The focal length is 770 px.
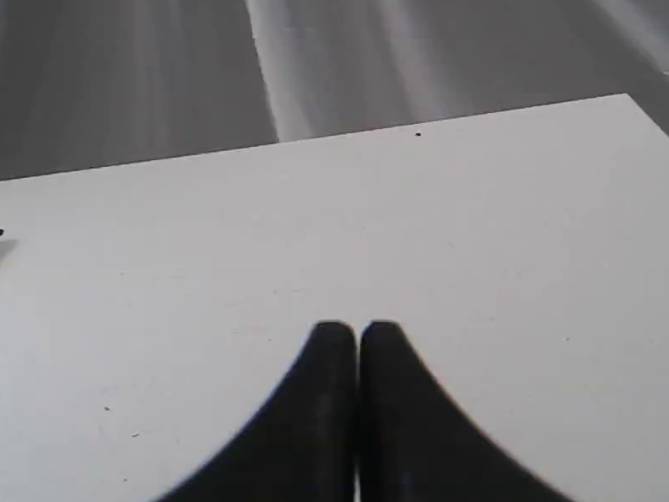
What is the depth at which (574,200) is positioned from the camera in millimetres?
435

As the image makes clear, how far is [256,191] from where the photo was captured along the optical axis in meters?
0.511

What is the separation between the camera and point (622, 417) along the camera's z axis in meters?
0.308

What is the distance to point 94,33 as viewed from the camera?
69.4cm

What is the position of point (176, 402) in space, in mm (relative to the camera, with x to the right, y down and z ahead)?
(-74, 71, 364)

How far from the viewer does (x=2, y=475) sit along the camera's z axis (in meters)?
0.347

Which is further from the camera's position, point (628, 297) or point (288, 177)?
point (288, 177)

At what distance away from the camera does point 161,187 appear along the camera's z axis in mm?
537

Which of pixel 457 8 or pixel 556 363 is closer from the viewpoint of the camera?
pixel 556 363

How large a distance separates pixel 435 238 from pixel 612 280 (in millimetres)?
100

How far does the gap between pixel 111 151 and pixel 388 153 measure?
360 millimetres

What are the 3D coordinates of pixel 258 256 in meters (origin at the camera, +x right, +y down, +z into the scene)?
(-0.045, 0.003, 0.449)

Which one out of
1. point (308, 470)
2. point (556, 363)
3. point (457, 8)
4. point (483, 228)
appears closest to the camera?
point (308, 470)

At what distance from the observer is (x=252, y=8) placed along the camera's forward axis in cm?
67.0

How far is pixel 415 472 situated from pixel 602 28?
66.1cm

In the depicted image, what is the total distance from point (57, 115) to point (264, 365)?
48.0cm

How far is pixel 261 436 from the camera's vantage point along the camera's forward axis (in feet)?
0.264

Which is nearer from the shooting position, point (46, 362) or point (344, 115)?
point (46, 362)

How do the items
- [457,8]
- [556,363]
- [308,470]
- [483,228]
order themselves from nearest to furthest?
[308,470]
[556,363]
[483,228]
[457,8]

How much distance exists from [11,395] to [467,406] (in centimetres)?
22.7

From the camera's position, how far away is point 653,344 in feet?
1.103

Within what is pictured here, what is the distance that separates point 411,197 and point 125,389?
0.202 metres

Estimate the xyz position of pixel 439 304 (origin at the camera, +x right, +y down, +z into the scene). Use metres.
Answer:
(0.053, 0.027, 0.383)
